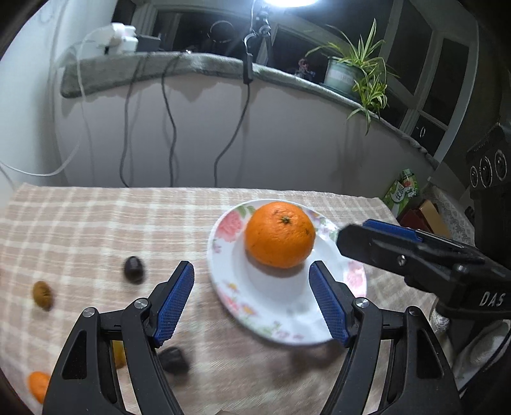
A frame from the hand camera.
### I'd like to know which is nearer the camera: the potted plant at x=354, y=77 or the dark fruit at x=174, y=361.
dark fruit

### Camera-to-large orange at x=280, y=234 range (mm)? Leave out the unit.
175

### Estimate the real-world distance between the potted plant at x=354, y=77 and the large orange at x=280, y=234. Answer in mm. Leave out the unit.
514

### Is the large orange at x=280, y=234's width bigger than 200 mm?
Nope.

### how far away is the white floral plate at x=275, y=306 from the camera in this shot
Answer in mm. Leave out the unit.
171

